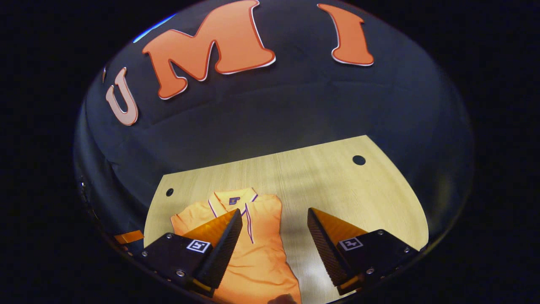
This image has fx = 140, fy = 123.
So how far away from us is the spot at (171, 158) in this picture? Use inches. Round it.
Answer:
Maybe 21 inches.
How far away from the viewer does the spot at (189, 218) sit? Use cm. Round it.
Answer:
That's 36 centimetres.
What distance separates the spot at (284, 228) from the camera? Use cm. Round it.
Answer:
The camera is 30 centimetres from the spot at (284, 228).
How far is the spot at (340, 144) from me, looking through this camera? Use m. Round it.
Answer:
About 0.51 metres.
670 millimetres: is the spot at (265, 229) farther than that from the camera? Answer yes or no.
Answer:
No.
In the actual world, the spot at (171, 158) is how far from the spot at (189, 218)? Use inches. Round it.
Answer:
roughly 13 inches
